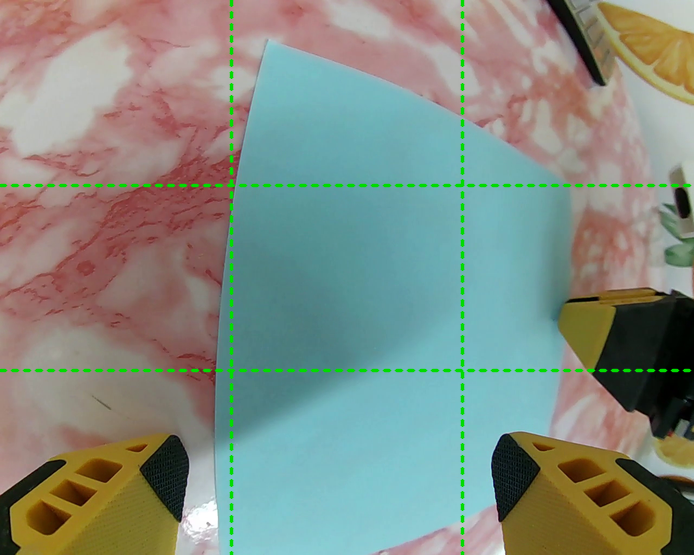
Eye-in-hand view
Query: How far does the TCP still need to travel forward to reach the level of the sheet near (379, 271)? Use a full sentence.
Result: The fingertips would draw even with the sheet near (379, 271) after a forward move of 51 mm.
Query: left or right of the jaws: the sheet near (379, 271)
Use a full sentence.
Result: The lateral correction needed for the sheet near (379, 271) is to the right.
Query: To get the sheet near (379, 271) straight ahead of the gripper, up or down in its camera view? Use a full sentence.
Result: For pointing at the sheet near (379, 271), the required shift in the wrist image is up.
